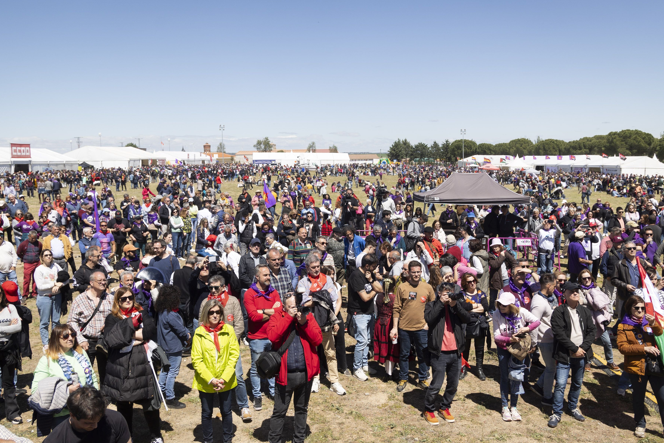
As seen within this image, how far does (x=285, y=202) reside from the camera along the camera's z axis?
1626 centimetres

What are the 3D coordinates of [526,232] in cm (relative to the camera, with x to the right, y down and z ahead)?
(576, 33, 1351)

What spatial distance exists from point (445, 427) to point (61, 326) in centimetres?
423

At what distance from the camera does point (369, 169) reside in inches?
2791

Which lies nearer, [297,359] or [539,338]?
[297,359]

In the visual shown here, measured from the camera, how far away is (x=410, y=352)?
259 inches

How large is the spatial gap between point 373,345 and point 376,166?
73.5 meters

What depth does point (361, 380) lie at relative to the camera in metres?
6.63

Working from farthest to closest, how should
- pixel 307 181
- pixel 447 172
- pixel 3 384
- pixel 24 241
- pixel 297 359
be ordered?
pixel 447 172, pixel 307 181, pixel 24 241, pixel 3 384, pixel 297 359

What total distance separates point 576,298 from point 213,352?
4.02 m

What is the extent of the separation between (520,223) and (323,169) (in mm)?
59797

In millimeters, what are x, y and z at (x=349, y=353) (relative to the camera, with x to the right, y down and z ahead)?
(283, 2172, 7492)

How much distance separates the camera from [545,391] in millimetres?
5721

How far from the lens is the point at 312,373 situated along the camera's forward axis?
463 centimetres

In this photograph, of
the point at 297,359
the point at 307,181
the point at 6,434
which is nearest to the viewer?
the point at 6,434

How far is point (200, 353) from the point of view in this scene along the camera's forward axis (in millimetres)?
4593

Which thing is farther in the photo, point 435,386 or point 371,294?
point 371,294

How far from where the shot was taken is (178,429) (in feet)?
17.6

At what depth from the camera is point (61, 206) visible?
51.8 ft

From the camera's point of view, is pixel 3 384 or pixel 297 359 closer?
pixel 297 359

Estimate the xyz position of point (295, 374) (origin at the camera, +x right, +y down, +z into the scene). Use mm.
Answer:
(-365, 1513, 4532)

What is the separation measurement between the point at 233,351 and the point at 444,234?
709 cm

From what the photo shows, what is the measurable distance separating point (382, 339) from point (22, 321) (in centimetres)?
461
